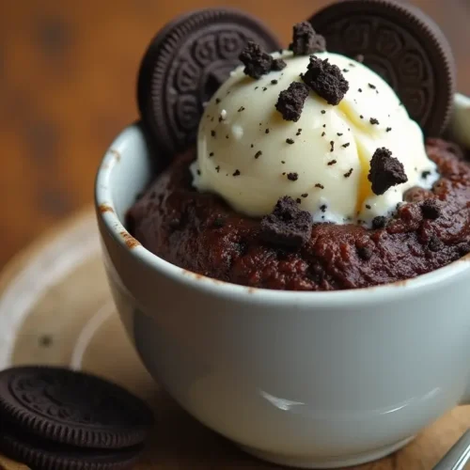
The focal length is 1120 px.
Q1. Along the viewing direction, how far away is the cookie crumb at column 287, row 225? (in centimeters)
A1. 25.3

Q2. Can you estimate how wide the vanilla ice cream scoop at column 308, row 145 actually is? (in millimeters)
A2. 55

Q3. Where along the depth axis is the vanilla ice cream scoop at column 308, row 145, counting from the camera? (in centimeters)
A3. 26.5

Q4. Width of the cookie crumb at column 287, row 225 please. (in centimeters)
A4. 1.2

